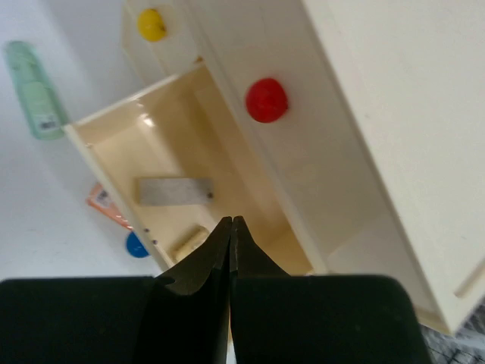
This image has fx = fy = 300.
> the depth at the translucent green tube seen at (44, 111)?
About 25.6 centimetres.
